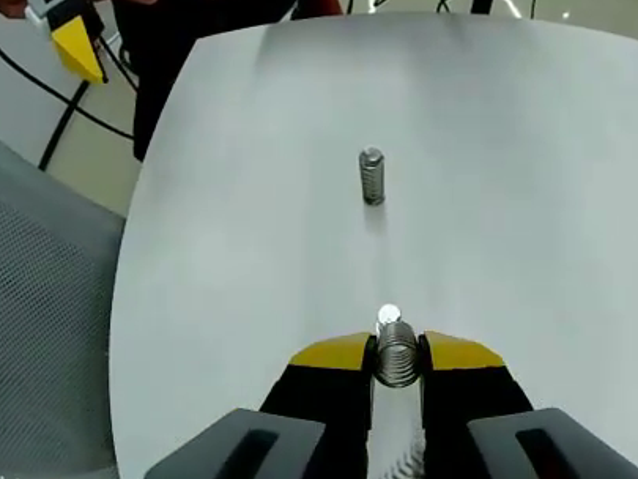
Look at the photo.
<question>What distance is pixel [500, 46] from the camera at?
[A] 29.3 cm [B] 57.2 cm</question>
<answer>A</answer>
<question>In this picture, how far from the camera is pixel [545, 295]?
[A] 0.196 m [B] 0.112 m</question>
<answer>A</answer>
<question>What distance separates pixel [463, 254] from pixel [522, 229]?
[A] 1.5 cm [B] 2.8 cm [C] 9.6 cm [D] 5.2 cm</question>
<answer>D</answer>
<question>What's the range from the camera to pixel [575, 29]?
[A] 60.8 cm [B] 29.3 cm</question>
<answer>B</answer>
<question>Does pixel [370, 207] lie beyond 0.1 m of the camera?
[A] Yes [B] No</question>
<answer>A</answer>
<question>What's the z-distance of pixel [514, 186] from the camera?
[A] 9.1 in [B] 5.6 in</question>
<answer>A</answer>
